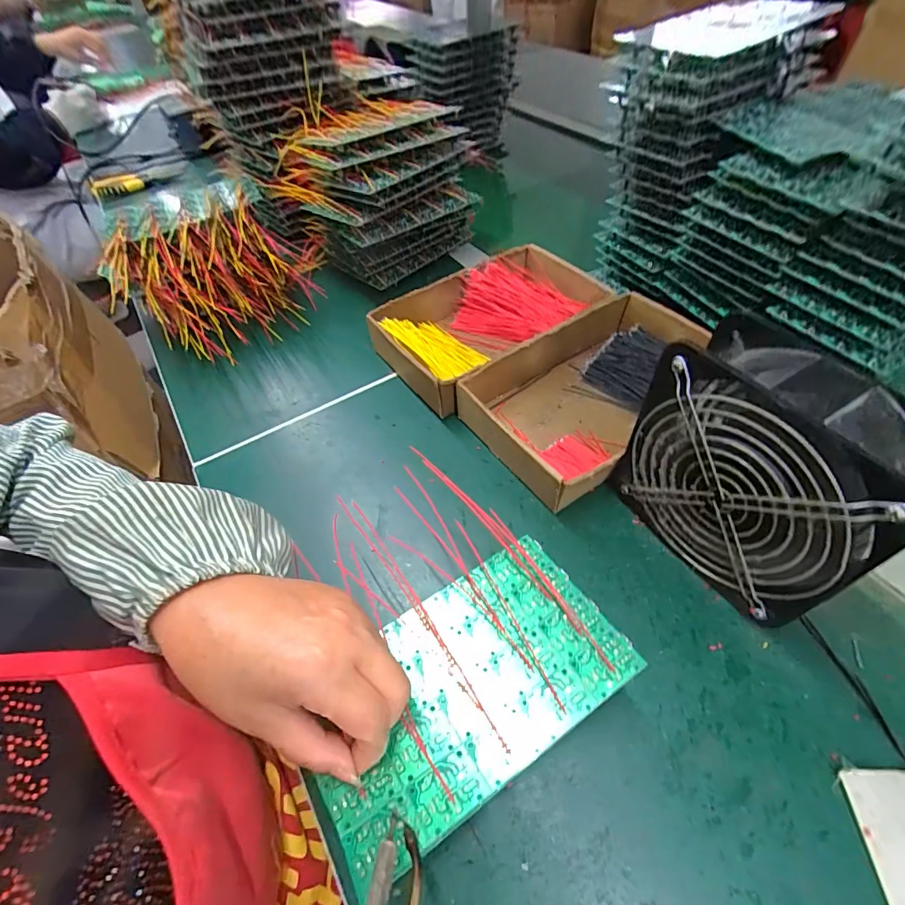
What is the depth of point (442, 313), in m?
0.463
